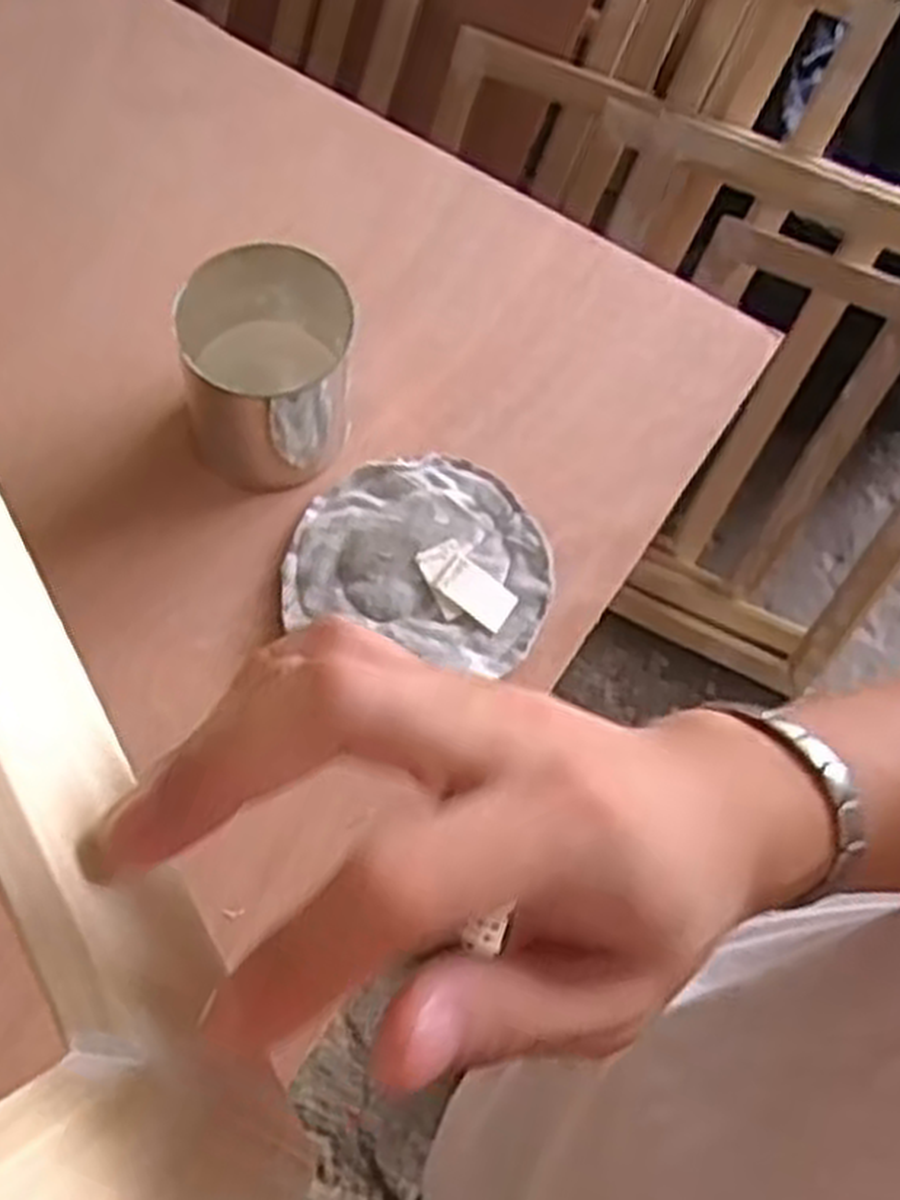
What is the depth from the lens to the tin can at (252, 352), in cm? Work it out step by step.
Opposite edges: (263, 242), (263, 492)
Physical size across the view ≈ 14.8 cm
Size in pixels = 492 − 242 = 250 px
Focal length ≈ 1120 px
Depth = focal length × physical size / size in pixels = 1120 × 14.8 / 250 = 66.3 cm
